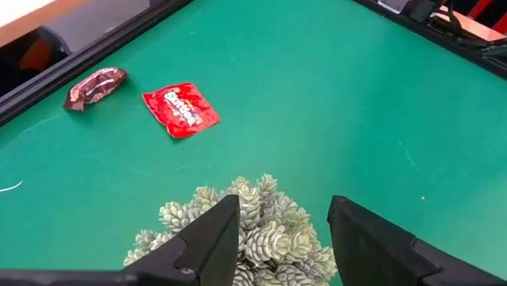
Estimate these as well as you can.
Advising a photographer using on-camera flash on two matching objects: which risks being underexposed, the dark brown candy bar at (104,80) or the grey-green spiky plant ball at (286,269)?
the dark brown candy bar
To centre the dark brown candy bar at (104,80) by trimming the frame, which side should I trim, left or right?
right
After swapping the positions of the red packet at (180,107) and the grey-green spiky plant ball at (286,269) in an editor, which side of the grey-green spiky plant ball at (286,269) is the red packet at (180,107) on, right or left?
right
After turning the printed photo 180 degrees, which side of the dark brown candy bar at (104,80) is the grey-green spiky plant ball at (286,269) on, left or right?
left
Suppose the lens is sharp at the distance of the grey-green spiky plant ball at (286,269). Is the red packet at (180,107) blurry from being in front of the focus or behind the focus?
behind the focus
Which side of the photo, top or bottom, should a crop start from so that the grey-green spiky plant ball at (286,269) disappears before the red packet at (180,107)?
bottom
